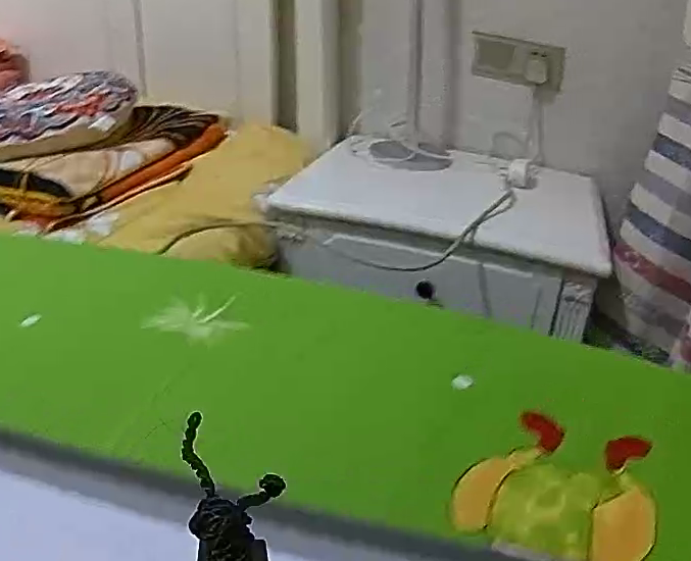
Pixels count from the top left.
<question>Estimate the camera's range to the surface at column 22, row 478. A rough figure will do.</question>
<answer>25 cm.</answer>
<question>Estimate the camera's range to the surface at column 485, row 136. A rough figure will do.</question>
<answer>124 cm.</answer>
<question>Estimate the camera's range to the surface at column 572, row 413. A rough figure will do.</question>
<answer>33 cm.</answer>
